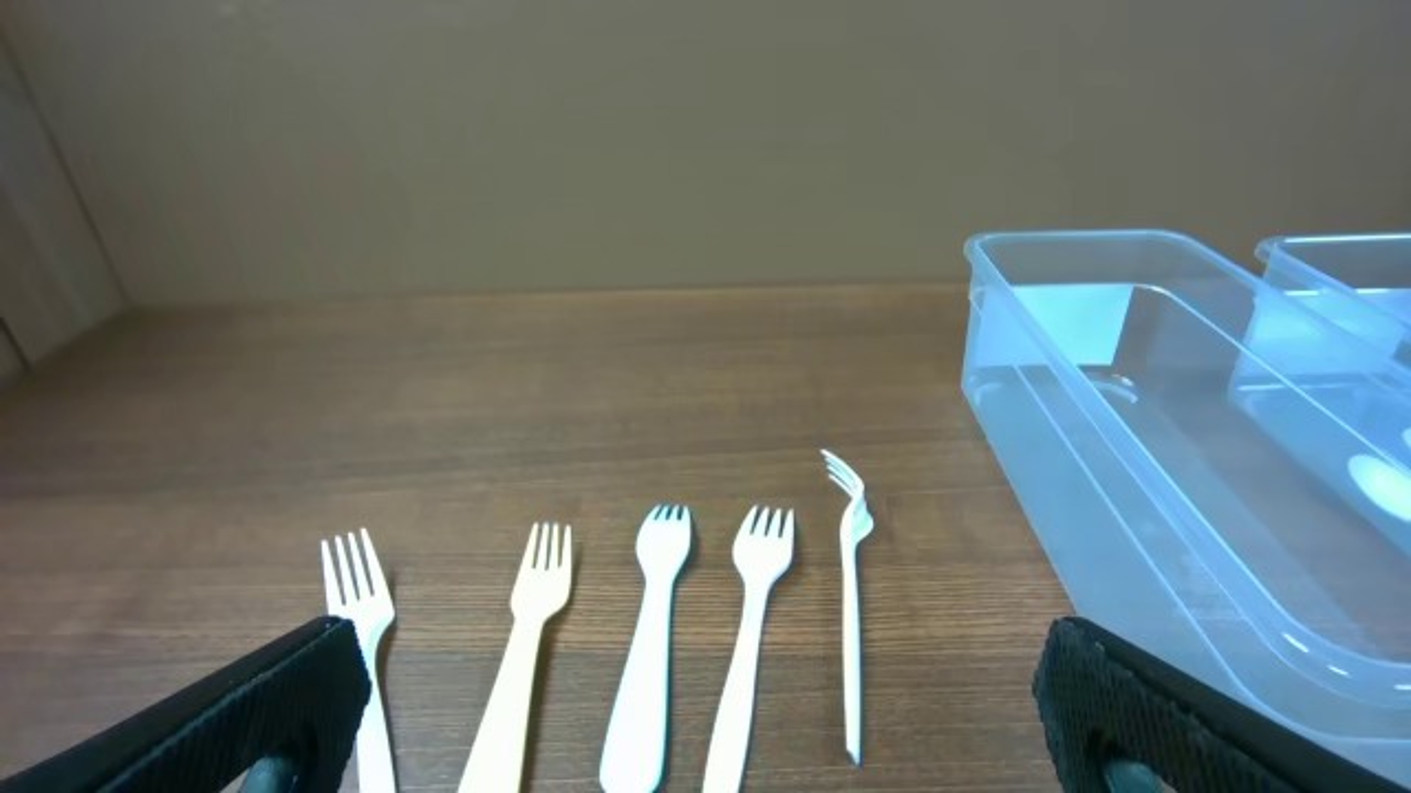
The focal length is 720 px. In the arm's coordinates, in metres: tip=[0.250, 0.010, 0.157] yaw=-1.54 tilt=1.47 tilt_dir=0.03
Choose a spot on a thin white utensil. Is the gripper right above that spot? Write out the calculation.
Thin white utensil: pixel (766, 529)
Spot straight below the gripper: below the image
Error right in the image ≈ 0.025 m
Error up in the image ≈ 0.207 m
Image right, in the arm's axes = (cos(yaw), sin(yaw)) = (cos(-1.54), sin(-1.54)) = (0.031, -1.000)
Image up, in the arm's axes = (-sin(yaw), cos(yaw)) = (1.000, 0.031)
Move = error right · image right + error up · image up = 0.025 · (0.031, -1.000) + 0.207 · (1.000, 0.031) = (0.208, -0.019) m
New position = tip + move = (0.250, 0.010) + (0.208, -0.019) = (0.458, -0.009) m
Length of the move = √(0.208² + (-0.019)²) = 0.209 m
Lined up (within 0.02 m)? 0.209 ≥ 0.02, so no
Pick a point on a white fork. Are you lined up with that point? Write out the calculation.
White fork: pixel (360, 582)
Spot straight below the gripper: below the image
Error right in the image ≈ -0.170 m
Error up in the image ≈ 0.178 m
Image right, in the arm's axes = (cos(yaw), sin(yaw)) = (cos(-1.54), sin(-1.54)) = (0.031, -1.000)
Image up, in the arm's axes = (-sin(yaw), cos(yaw)) = (1.000, 0.031)
Move = error right · image right + error up · image up = -0.170 · (0.031, -1.000) + 0.178 · (1.000, 0.031) = (0.173, 0.176) m
New position = tip + move = (0.250, 0.010) + (0.173, 0.176) = (0.423, 0.186) m
Length of the move = √(0.173² + 0.176²) = 0.247 m
Lined up (within 0.02 m)? 0.247 ≥ 0.02, so no
